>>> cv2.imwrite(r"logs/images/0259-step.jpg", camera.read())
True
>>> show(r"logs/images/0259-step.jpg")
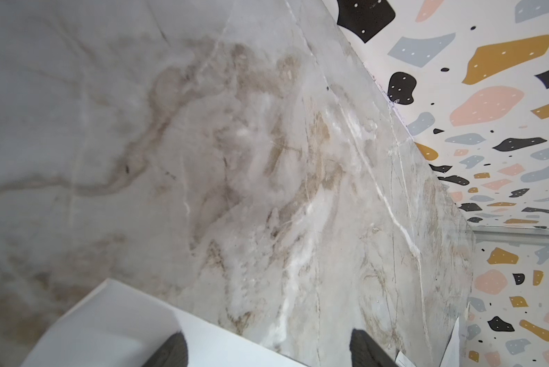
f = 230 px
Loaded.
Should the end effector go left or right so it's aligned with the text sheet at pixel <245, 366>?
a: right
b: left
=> b
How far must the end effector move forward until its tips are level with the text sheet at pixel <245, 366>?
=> 1.3 cm
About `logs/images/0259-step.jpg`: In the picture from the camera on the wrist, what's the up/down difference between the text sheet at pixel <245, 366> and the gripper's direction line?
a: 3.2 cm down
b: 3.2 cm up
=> a
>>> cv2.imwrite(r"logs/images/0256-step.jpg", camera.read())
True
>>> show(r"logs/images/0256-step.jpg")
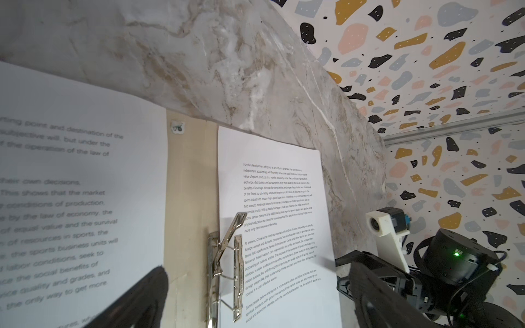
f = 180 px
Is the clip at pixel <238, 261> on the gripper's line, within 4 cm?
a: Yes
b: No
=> b
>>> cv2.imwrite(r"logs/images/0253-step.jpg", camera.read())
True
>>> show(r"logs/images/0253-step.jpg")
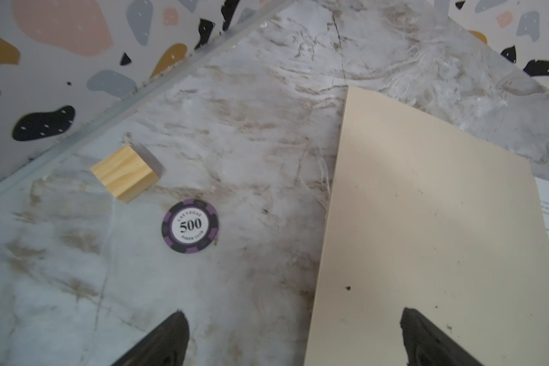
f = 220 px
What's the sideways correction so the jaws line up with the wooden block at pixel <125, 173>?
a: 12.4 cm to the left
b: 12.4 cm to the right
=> a
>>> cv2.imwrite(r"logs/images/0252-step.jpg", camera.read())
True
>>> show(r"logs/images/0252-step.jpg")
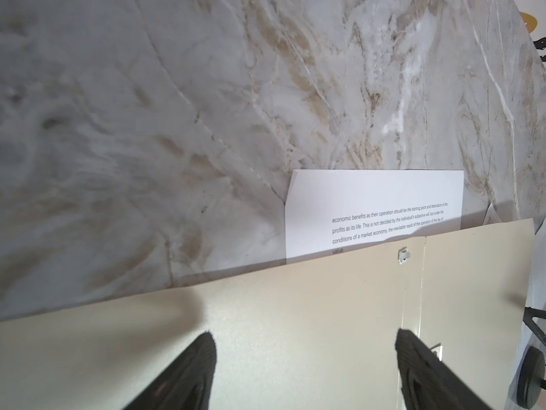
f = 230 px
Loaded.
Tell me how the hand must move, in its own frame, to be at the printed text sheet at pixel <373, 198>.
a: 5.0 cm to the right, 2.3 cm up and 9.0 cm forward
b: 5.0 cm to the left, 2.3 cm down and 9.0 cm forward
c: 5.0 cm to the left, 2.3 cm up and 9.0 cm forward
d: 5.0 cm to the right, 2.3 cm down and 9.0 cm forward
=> a
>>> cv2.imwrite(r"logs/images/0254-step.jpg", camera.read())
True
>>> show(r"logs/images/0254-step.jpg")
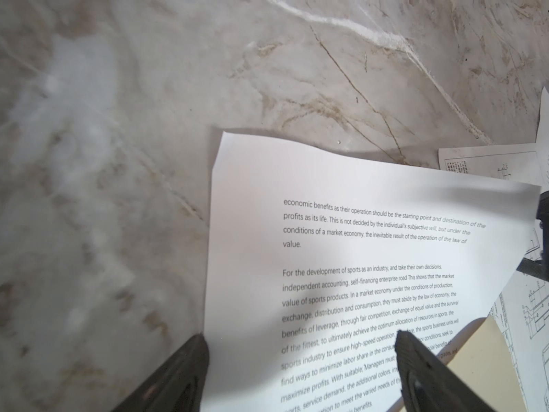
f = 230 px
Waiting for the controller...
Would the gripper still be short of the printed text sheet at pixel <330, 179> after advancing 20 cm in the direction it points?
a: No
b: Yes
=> a
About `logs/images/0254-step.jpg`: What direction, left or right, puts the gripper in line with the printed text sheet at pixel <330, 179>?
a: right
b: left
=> a
